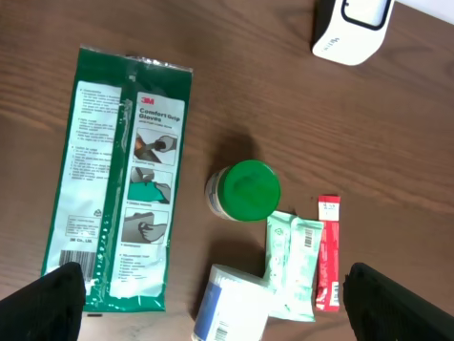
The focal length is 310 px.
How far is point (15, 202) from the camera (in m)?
0.344
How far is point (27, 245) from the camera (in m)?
0.342
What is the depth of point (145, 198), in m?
0.364
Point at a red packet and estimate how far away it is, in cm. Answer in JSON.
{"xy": [327, 294], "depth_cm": 42.0}
